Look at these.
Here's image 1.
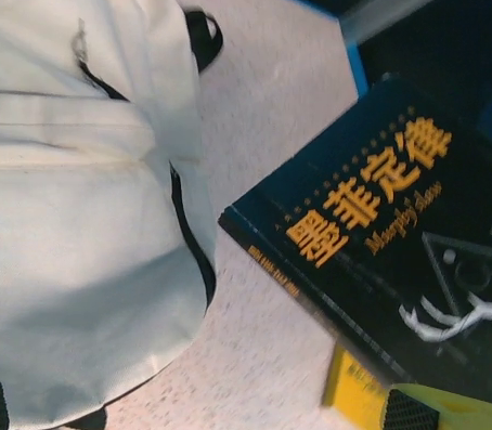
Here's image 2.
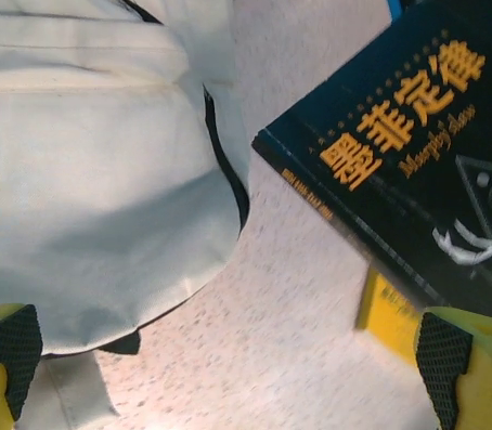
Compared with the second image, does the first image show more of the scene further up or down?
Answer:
up
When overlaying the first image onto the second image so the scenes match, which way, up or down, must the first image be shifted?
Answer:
up
